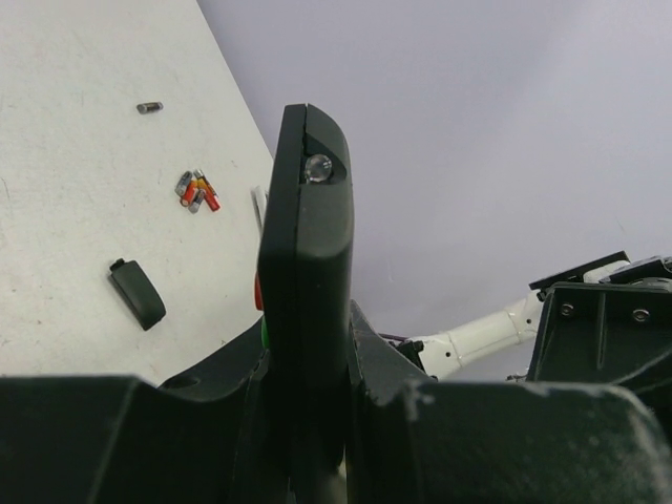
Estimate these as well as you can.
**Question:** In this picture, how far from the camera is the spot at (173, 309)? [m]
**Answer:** It's roughly 0.383 m from the lens.

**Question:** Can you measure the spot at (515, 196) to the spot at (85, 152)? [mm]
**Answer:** About 686 mm apart.

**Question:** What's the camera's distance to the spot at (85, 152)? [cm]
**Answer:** About 36.0 cm from the camera.

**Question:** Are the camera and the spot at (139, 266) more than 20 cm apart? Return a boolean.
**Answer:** True

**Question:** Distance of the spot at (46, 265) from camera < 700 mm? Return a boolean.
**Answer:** True

